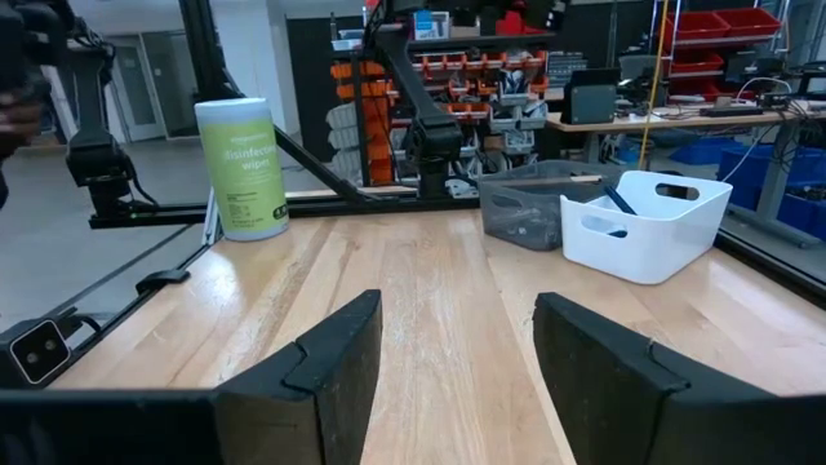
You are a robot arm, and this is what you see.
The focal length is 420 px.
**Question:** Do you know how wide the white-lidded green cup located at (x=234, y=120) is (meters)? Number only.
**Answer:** 0.100

